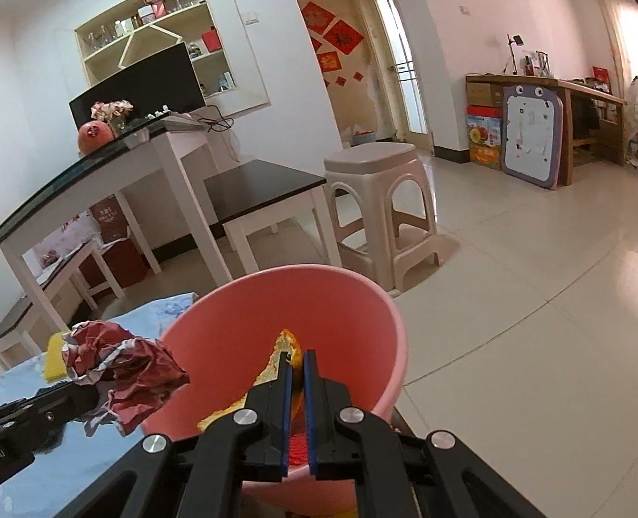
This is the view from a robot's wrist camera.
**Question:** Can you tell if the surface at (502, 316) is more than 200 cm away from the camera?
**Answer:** Nope.

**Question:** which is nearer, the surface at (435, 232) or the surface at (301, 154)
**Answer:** The surface at (435, 232).

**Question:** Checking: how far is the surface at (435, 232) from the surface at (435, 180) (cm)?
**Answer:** 108.7 cm.

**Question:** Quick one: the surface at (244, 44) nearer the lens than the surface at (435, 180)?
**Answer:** Yep.

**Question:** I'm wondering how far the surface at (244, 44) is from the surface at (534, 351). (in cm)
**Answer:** 208.8 cm.

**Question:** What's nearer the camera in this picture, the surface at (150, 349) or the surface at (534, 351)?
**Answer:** The surface at (150, 349).

